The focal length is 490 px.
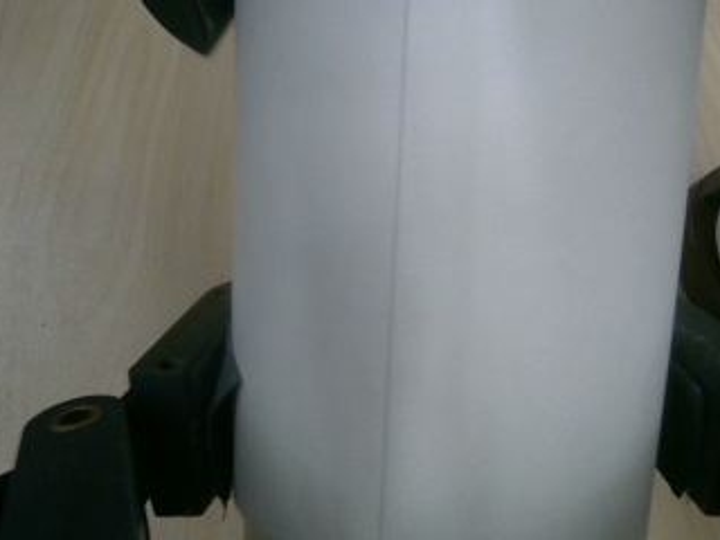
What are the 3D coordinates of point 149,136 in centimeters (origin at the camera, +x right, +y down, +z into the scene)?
(-7.6, -4.9, 18.2)

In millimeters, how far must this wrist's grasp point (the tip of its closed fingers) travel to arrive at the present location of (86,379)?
105

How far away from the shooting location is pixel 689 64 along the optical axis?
5.8 centimetres

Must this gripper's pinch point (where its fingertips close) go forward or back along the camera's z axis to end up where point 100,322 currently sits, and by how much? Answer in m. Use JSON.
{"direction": "forward", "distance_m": 0.042}

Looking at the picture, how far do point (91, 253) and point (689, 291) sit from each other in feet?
0.735

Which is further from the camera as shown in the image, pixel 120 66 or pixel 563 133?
pixel 120 66

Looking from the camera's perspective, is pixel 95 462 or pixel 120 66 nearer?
pixel 95 462

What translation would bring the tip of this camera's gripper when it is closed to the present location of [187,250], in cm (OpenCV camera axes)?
(-7.3, -1.3, 5.5)

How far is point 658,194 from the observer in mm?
58

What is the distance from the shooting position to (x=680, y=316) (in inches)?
2.89

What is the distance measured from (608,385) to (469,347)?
0.020 m

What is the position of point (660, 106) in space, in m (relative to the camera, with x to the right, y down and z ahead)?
(0.035, -0.019, 0.055)

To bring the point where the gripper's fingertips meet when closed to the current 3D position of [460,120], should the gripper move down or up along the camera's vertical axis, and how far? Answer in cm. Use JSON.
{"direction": "up", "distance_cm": 2.2}

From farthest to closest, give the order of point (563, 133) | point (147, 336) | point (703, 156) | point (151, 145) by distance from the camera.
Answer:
point (703, 156) > point (151, 145) > point (147, 336) > point (563, 133)

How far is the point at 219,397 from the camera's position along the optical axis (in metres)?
0.069

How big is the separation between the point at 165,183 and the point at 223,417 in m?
0.127

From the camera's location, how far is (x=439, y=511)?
56 millimetres

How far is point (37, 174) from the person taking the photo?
0.170 meters

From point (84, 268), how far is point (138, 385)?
11.3 centimetres

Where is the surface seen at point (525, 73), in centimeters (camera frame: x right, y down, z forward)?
(1.7, -2.0, 4.9)

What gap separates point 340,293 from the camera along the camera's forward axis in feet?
0.183

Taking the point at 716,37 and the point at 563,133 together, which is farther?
the point at 716,37

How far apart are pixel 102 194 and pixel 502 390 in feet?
0.526

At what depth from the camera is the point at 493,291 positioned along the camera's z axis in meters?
0.053

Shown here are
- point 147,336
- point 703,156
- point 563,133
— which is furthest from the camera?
point 703,156

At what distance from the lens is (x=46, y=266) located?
0.520 ft

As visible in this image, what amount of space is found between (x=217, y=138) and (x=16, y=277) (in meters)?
0.079
